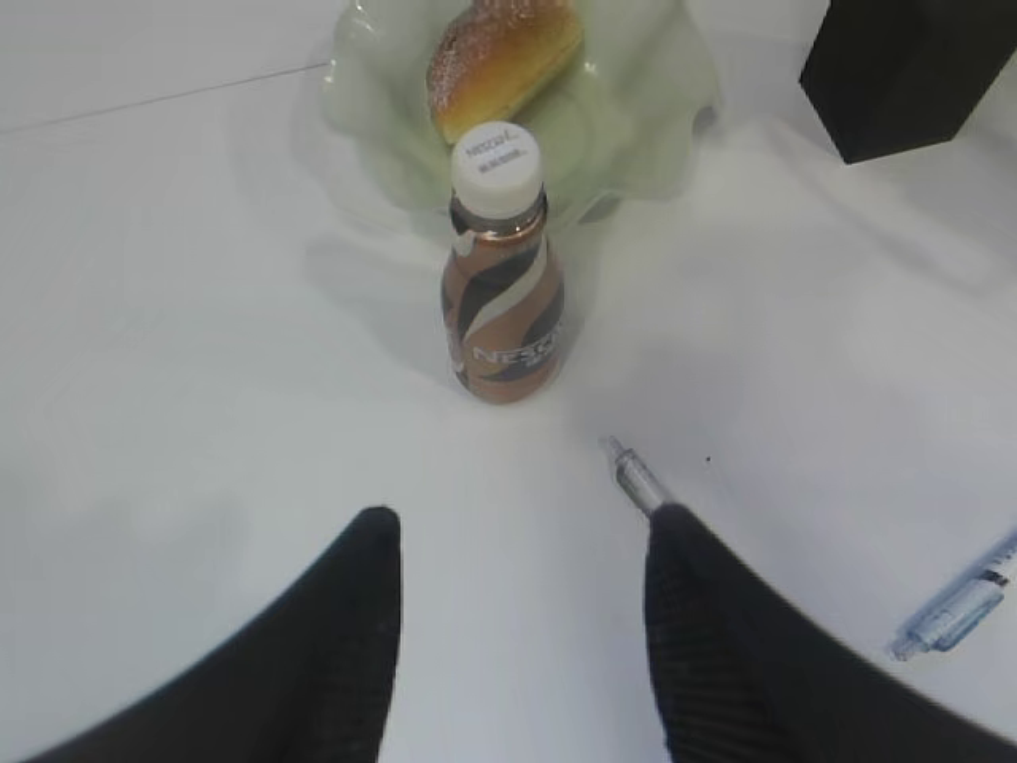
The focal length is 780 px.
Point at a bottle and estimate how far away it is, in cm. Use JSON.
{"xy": [502, 290], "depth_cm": 31.5}
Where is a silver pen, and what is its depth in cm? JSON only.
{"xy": [630, 469], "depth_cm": 38.4}
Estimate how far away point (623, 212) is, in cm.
46.1
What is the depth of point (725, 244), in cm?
45.1
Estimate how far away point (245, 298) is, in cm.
43.9
